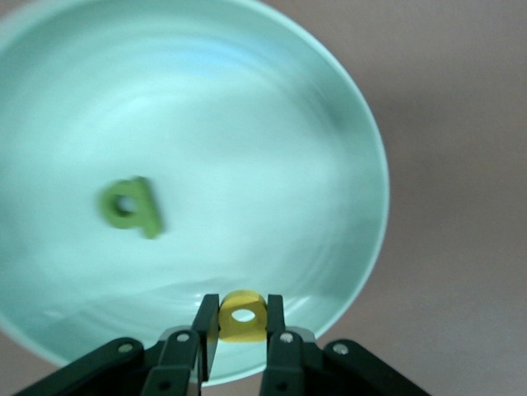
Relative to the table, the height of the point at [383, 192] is one inch.
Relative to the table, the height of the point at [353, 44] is zero inches.
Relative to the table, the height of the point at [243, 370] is one inch.
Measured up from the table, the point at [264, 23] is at one inch.
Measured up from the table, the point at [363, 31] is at zero inches.
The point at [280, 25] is one inch above the table.
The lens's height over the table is six inches.
